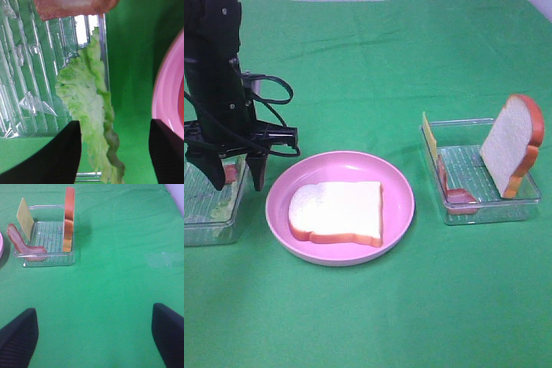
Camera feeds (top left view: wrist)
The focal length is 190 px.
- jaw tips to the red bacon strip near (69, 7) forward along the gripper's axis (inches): 2
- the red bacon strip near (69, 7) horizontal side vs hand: left
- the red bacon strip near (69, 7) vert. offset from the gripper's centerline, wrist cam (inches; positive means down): -3
